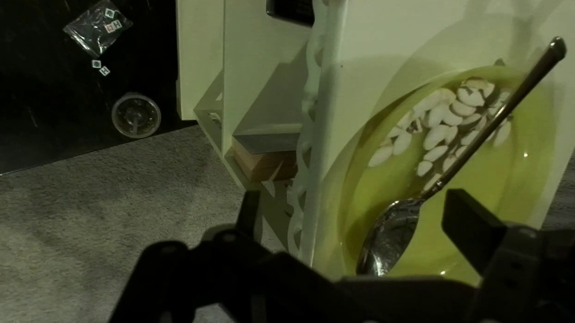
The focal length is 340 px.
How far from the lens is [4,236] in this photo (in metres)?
1.22

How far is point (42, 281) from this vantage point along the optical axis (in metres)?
1.34

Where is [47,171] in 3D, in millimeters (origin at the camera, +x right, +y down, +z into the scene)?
(-843, 36, 1204)

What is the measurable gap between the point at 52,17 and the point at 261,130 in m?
0.54

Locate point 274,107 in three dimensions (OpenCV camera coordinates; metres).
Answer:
(-0.021, -0.086, 0.547)

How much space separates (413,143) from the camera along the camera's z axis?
0.21 metres

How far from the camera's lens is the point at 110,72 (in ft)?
2.62

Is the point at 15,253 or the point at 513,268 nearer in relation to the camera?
the point at 513,268

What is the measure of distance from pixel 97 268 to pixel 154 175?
1.520 ft

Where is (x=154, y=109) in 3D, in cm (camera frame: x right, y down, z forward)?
(-28.1, -11.1, 72.1)

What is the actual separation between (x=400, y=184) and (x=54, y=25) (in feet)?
2.67

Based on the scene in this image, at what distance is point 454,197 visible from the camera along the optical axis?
15.0 centimetres

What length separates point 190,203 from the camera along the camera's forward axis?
1.47 metres

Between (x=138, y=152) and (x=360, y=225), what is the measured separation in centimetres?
125.5

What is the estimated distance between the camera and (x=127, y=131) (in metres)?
0.72

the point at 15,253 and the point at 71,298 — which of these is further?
the point at 71,298

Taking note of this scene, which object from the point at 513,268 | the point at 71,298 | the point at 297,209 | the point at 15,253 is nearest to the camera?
the point at 513,268

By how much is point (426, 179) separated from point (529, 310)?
0.16m

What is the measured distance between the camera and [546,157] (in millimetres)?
260

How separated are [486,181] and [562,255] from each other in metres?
0.16

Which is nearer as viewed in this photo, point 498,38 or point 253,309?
point 253,309

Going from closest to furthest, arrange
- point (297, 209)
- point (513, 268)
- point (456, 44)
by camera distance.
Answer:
point (513, 268) < point (456, 44) < point (297, 209)

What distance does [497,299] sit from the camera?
0.08 m
